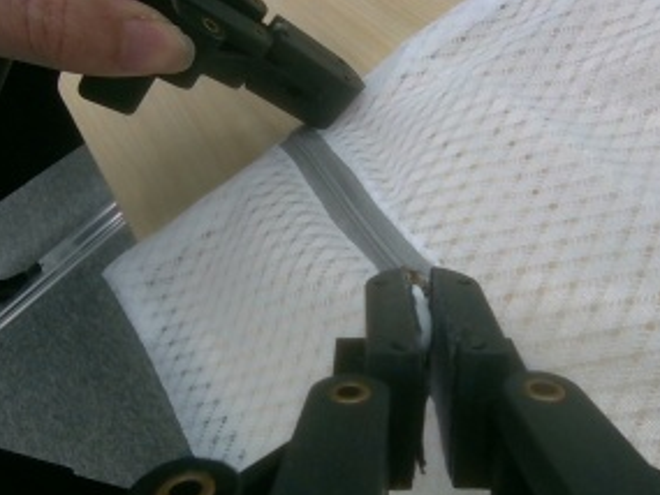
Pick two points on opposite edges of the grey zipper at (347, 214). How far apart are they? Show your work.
Actual span: about 1.6 cm
Endpoints: (336, 225), (369, 196)
Span in the image = sqrt((369 - 336)^2 + (225 - 196)^2) = 44 px
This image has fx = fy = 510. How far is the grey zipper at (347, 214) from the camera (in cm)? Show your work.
Distance from the camera = focal length * actual span / span in the image = 510 * 1.6 / 44 = 18.5 cm
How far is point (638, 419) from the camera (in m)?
0.128
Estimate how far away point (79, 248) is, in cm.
110.9
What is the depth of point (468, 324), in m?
0.081
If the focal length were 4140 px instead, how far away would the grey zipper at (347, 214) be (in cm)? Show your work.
Distance from the camera = focal length * actual span / span in the image = 4140 * 1.6 / 44 = 150.5 cm
